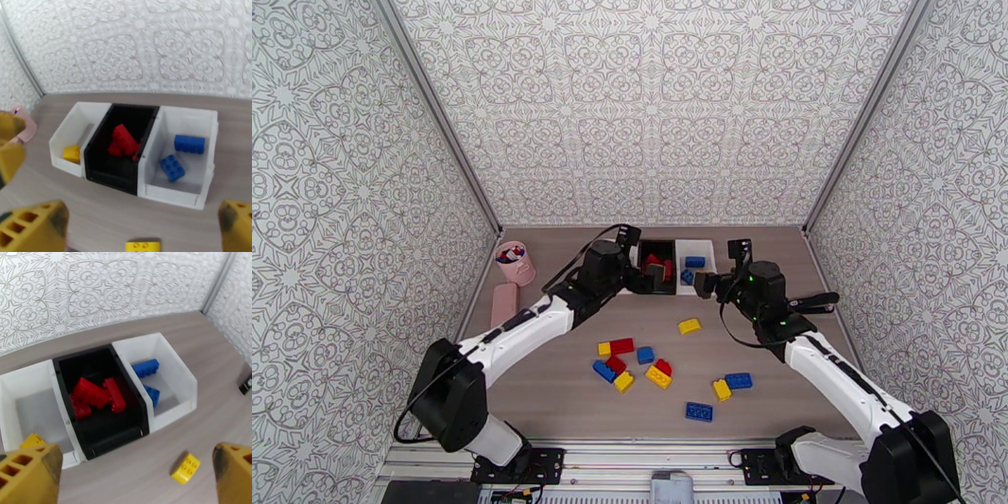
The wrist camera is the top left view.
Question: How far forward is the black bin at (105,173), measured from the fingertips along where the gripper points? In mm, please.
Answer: 189 mm

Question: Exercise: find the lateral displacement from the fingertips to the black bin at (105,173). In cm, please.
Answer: Left 7.9 cm

